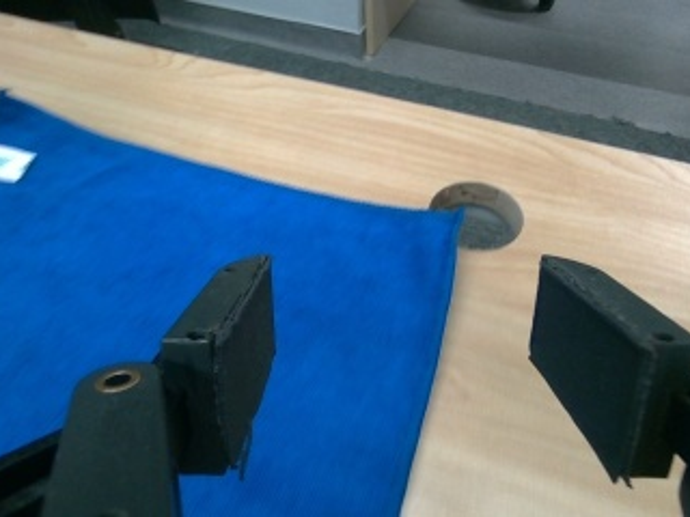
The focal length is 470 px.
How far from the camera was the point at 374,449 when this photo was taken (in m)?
0.175

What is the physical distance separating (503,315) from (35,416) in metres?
0.200

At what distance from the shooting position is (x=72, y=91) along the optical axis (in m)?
0.340

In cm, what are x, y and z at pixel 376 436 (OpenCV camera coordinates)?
(1.2, 6.8, 17.8)

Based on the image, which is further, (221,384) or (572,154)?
(572,154)

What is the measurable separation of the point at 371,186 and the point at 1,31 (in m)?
0.365

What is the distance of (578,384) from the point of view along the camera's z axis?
0.082 m

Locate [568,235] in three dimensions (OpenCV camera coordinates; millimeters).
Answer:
(114, -12, 235)

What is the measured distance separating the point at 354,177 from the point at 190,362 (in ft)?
0.693

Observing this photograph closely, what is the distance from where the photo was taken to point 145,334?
21.2cm

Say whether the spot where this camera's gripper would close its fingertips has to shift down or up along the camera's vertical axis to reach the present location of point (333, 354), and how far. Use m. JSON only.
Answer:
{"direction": "down", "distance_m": 0.035}

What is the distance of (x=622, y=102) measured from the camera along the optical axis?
1.236 m

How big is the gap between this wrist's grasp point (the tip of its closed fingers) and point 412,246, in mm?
123

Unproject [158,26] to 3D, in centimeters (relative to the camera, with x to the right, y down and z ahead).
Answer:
(-63.8, -79.6, 162.3)

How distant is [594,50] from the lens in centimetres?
139.6

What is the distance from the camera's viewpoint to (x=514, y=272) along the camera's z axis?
22.3 centimetres

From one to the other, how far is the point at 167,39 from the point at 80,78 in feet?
4.610

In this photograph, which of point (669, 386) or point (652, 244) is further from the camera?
point (652, 244)

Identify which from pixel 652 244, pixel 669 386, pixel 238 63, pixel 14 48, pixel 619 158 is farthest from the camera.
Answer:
pixel 238 63

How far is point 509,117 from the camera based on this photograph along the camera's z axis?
1218 millimetres

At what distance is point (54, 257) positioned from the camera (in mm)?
243

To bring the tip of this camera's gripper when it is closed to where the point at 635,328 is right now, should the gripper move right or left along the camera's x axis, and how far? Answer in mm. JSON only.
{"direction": "right", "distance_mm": 30}

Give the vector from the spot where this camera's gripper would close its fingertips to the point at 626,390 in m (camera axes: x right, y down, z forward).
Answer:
(0.029, 0.014, -0.043)

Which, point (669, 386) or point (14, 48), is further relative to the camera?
point (14, 48)

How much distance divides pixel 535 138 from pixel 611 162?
0.148 feet

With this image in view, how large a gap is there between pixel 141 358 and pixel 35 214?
4.76 inches

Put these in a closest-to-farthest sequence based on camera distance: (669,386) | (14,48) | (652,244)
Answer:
(669,386) < (652,244) < (14,48)
